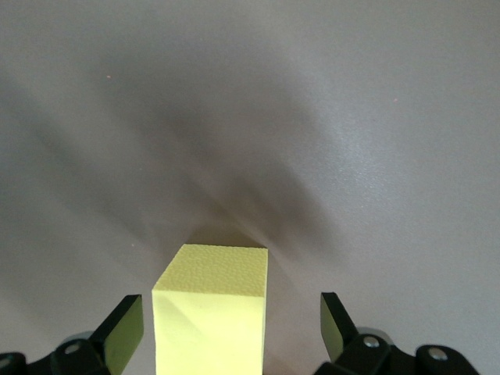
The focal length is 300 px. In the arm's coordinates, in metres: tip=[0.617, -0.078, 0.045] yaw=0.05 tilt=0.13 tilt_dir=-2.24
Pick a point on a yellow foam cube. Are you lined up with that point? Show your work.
Yellow foam cube: at (212, 308)
Spot straight below the gripper: (232, 298)
Gap right in the picture ≈ -0.009 m
Gap up in the picture ≈ -0.001 m
Picture right, in the arm's axes = (cos(yaw), sin(yaw)) = (cos(0.05), sin(0.05)) = (0.999, 0.050)
Picture up, in the arm's axes = (-sin(yaw), cos(yaw)) = (-0.050, 0.999)
Move = gap right × picture right + gap up × picture up = -0.009 × (0.999, 0.050) + (-0.001) × (-0.050, 0.999) = (-0.009, -0.001) m
Goal = tip + move = (0.617, -0.078) + (-0.009, -0.001) = (0.608, -0.079) m
Distance to move = √((-0.009)² + (-0.001)²) = 0.009 m
Lined up (within 0.02 m)? 0.009 < 0.02, so yes
